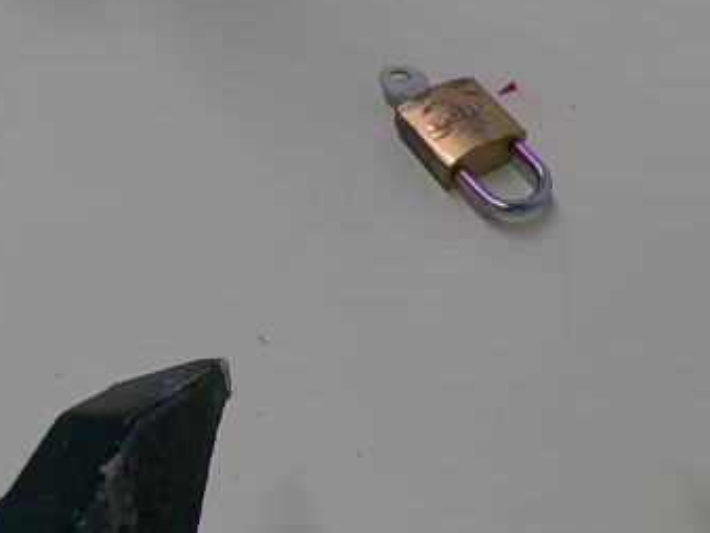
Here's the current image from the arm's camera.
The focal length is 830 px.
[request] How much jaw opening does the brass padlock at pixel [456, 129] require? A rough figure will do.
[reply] Roughly 24 millimetres.
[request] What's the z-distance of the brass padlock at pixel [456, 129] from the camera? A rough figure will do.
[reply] It's roughly 195 millimetres from the lens.
